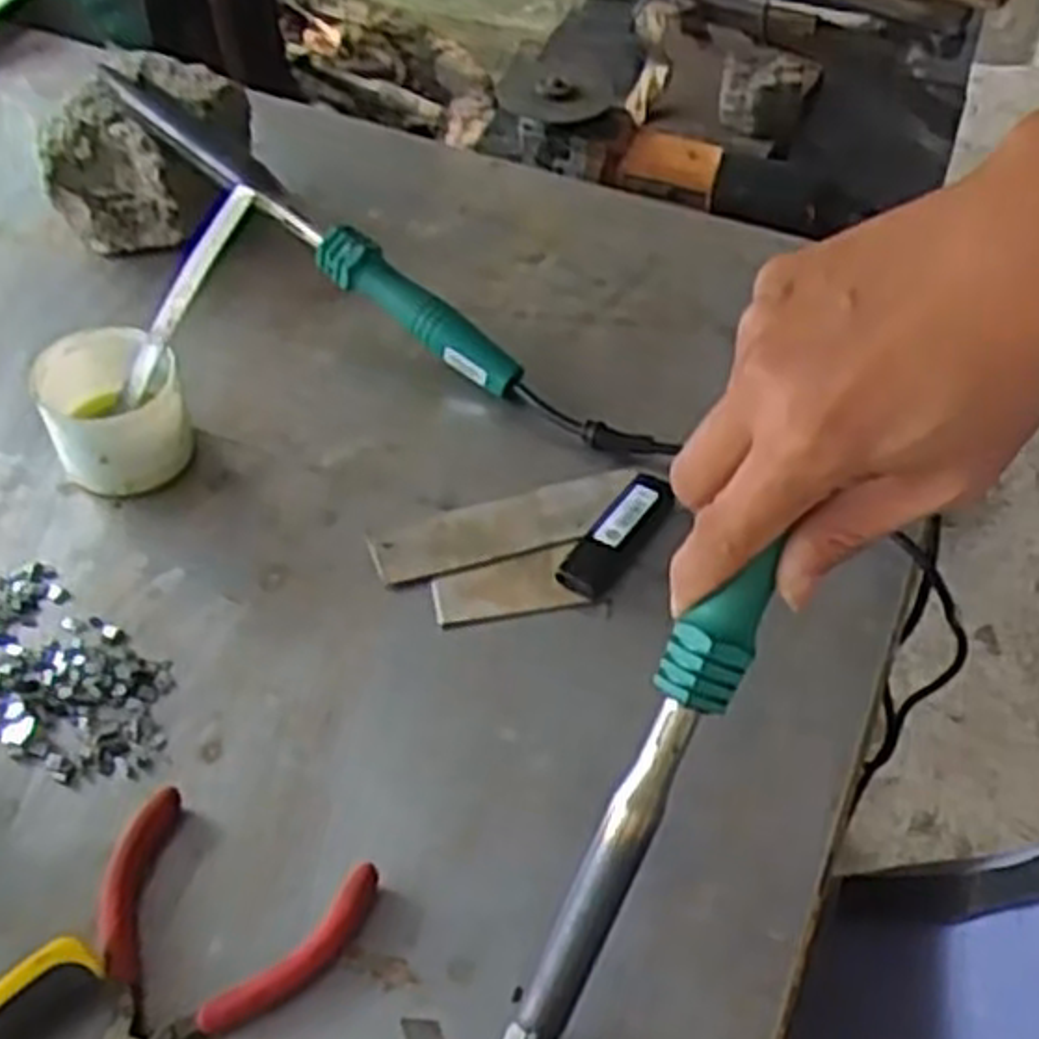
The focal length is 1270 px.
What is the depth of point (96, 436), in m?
0.594
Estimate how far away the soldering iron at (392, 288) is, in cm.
67.8
